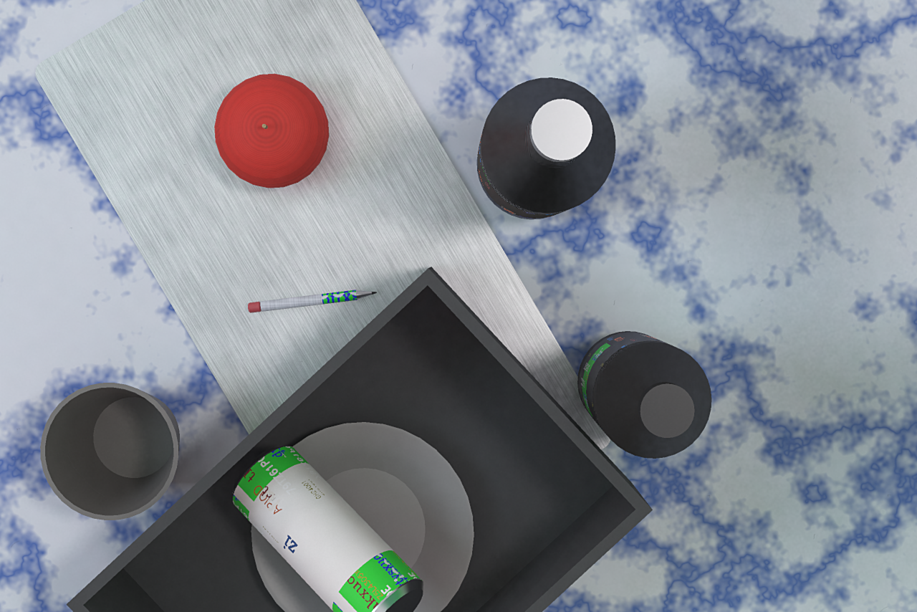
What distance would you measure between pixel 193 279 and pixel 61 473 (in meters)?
0.157

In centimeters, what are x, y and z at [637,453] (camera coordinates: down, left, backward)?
(8.7, -10.5, -95.5)

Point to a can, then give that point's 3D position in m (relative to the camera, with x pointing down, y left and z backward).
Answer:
(323, 536), at (0.143, 0.084, -1.008)

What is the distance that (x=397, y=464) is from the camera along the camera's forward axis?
1091mm

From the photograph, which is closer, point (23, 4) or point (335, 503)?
point (335, 503)

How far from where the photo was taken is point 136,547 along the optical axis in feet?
3.227

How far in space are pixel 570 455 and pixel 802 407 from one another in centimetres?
16.1

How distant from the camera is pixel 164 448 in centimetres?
110.0

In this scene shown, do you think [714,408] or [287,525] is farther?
[714,408]

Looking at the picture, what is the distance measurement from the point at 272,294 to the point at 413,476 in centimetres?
15.6

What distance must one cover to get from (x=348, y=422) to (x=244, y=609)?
0.146 m

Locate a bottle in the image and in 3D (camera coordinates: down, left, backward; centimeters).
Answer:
[645, 393], at (4.9, -10.4, -90.0)

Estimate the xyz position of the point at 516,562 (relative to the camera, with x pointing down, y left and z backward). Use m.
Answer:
(0.174, -0.039, -1.102)

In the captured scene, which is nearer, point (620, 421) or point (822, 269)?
point (620, 421)

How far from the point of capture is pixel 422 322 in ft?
3.597

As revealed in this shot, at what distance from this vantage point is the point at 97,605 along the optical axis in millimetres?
1004

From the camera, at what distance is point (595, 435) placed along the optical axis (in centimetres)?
110.2

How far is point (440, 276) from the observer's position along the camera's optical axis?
3.587 ft

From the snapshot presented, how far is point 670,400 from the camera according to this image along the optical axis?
89.6cm
